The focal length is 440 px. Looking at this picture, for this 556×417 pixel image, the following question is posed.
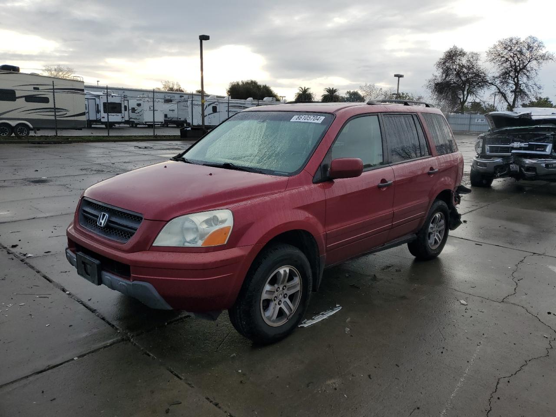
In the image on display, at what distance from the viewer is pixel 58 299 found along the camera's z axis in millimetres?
4008

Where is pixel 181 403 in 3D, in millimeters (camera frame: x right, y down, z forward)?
(-589, 1194, 2689)

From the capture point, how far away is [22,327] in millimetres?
3510

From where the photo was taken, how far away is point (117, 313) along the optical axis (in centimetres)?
379

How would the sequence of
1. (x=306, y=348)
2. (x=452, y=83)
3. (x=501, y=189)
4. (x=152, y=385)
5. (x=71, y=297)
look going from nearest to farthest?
1. (x=152, y=385)
2. (x=306, y=348)
3. (x=71, y=297)
4. (x=501, y=189)
5. (x=452, y=83)

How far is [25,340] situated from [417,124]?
171 inches

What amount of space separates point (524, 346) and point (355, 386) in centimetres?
157

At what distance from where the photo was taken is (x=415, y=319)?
12.7ft

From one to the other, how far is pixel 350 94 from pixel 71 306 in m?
53.1

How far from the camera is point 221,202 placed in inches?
119

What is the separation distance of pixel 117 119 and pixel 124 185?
115ft

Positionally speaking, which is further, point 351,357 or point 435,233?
point 435,233

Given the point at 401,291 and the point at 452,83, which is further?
the point at 452,83

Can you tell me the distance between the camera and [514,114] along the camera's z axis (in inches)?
417

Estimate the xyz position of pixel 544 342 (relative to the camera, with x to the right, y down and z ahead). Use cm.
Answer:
(217, 109, 358)

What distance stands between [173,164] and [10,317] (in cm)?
185

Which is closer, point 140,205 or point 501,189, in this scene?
point 140,205

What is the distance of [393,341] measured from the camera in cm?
351

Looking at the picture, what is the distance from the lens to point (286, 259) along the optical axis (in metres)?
3.27

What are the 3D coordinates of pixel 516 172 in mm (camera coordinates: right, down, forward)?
(5643, -859, 10398)

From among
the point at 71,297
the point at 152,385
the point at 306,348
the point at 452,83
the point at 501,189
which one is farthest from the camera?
the point at 452,83

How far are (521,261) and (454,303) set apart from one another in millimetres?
1889

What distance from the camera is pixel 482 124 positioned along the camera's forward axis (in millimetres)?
45375
